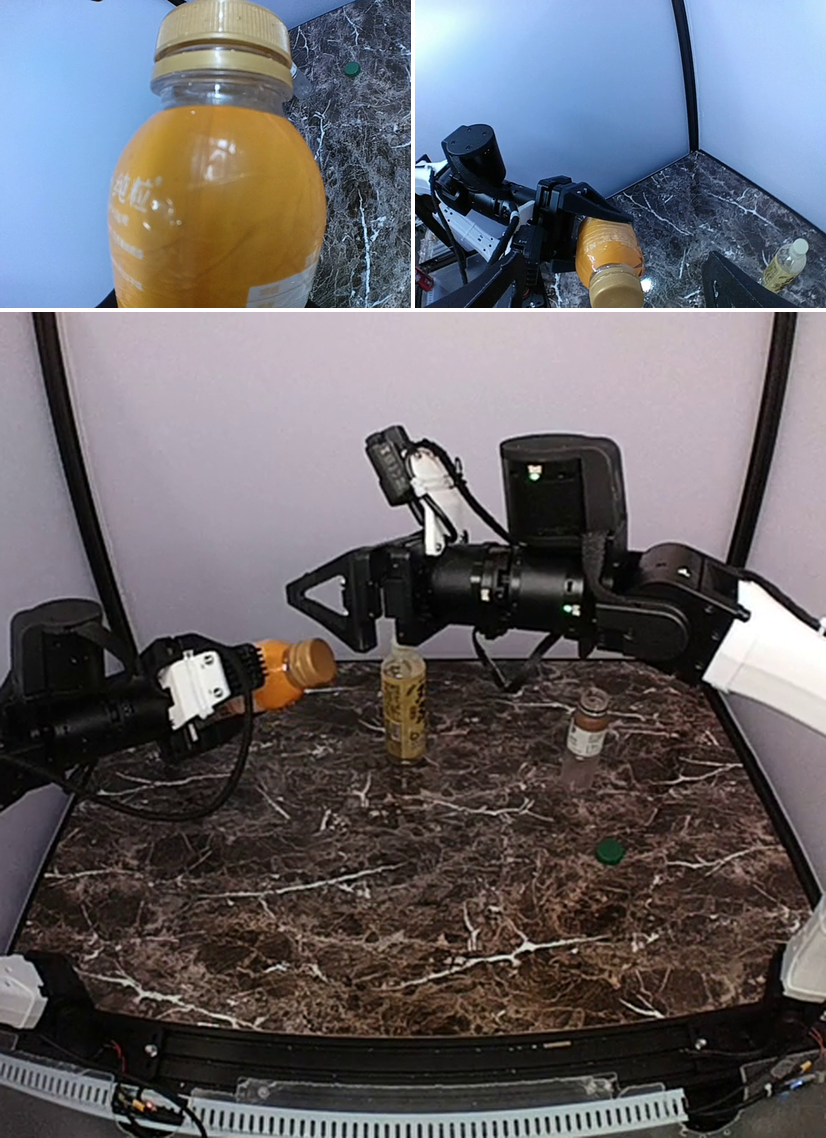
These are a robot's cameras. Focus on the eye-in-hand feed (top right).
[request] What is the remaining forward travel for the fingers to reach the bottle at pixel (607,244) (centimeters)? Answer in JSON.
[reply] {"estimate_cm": 6.4}
